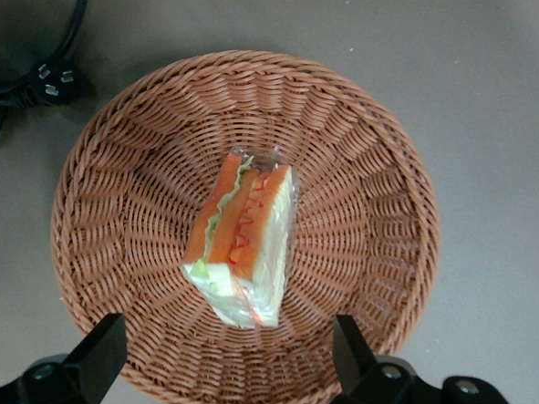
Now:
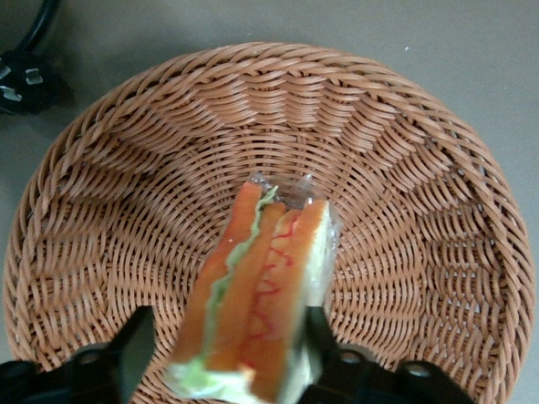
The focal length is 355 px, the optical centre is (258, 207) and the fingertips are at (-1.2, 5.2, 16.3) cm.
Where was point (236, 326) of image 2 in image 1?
[225, 241]
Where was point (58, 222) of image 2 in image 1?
[89, 185]
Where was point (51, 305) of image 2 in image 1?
[85, 250]
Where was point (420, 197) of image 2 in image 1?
[361, 164]
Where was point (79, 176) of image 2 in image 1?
[105, 151]
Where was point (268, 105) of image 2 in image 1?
[244, 95]
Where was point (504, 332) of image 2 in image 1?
[418, 260]
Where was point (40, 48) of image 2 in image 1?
[69, 54]
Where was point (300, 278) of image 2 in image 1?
[268, 214]
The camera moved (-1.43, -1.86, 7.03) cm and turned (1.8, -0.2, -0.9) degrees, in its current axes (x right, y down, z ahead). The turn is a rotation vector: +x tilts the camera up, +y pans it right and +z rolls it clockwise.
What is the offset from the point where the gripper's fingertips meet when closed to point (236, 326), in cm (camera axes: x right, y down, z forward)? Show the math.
Match in image 1: (225, 241)
Lens distortion: small
Corrected for the turn = (225, 241) rotated by (-1.8, 0.2, 0.9) degrees = (226, 252)
Shift in y = 252 - 326 = -74 px
Pixels from centre = 252 - 207 = 45 px
Depth = (focal length × move down - pixels from centre × move ahead) / shift = (355 × (-1.86) - 45 × 7.03) / (-74) = (-660.3 - 316.35) / (-74) = -976.65 / (-74) = 13.2 cm
Right of the camera = (x - centre x) × depth / focal length = (236 - 258) × 13.2 / 355 = -0.8 cm
Down from the camera = (y - centre y) × depth / focal length = (326 - 207) × 13.2 / 355 = 4.4 cm
From the fingertips = (right, down, depth) - fingertips = (-0.8, 4.4, 13.2) - (-1.2, 5.2, 16.3) = (0.4, -0.8, -3.1) cm
If I closed now, would that point be between the fingertips? maybe
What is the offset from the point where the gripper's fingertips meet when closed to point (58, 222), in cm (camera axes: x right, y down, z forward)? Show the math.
Match in image 1: (89, 185)
Lens distortion: small
Corrected for the turn = (89, 185) rotated by (-1.8, 0.2, 0.9) degrees = (91, 194)
Shift in x = 91 - 58 = 33 px
Pixels from centre = 91 - 258 = -167 px
Depth = (focal length × move right - pixels from centre × move ahead) / shift = (355 × (-1.43) - (-167) × 7.03) / 33 = (-507.65 - (-1174.01)) / 33 = 666.36 / 33 = 20.2 cm
Right of the camera = (x - centre x) × depth / focal length = (58 - 258) × 20.2 / 355 = -11.4 cm
Down from the camera = (y - centre y) × depth / focal length = (222 - 207) × 20.2 / 355 = 0.9 cm
From the fingertips = (right, down, depth) - fingertips = (-11.4, 0.9, 20.2) - (-1.2, 5.2, 16.3) = (-10.2, -4.3, 3.9) cm
If I closed now, would that point be between the fingertips? no
